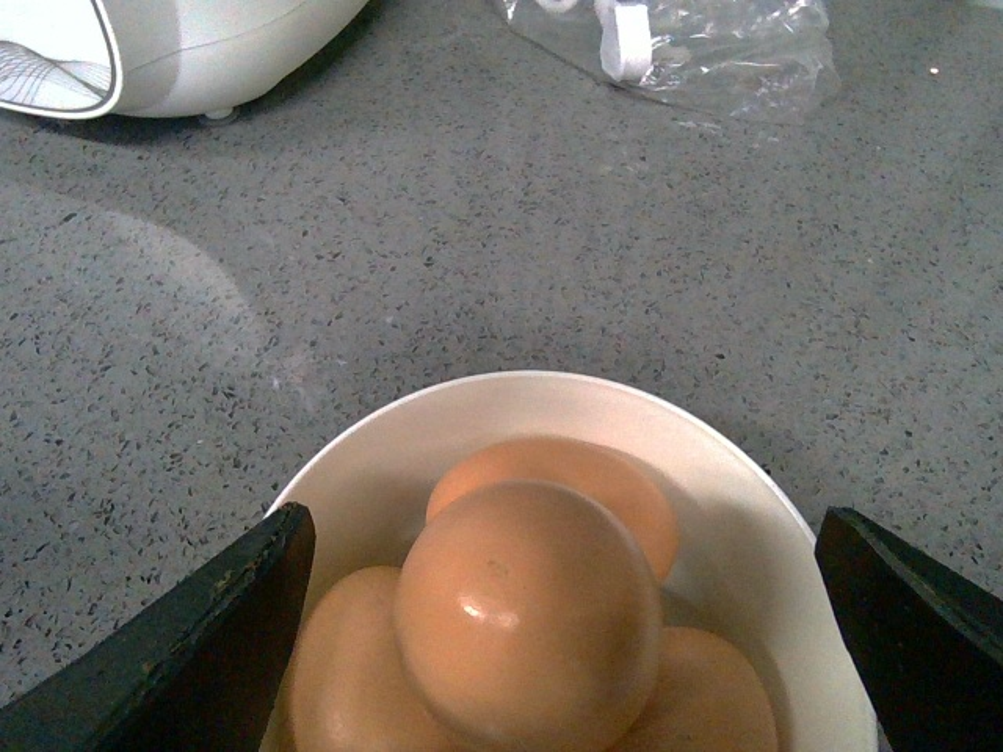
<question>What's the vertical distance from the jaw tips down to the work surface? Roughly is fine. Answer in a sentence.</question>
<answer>The tips are 7 centimetres up.</answer>
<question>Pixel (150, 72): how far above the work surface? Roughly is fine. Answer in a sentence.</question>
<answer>Its height is 4 centimetres.</answer>
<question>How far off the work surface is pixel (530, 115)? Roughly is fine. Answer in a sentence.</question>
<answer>It's 0 centimetres up.</answer>
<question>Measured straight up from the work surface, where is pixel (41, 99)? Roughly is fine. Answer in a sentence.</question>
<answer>Its height is 3 centimetres.</answer>
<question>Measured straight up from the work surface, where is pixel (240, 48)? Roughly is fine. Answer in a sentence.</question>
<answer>Its height is 4 centimetres.</answer>
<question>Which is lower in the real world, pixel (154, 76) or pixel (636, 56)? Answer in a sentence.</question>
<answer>Pixel (636, 56) is lower.</answer>
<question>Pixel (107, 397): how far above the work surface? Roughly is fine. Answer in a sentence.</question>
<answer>It's 0 centimetres up.</answer>
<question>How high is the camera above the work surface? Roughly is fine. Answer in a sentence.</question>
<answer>The camera is at 17 centimetres.</answer>
